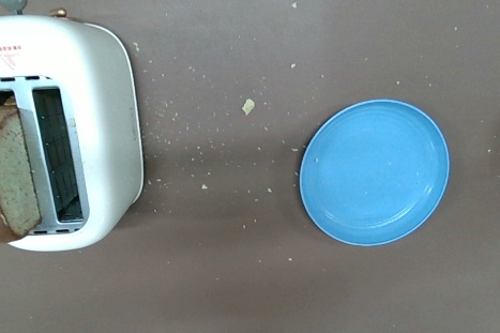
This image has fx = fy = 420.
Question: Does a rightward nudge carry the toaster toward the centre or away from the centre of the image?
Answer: toward the centre

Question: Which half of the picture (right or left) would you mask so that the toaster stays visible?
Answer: right

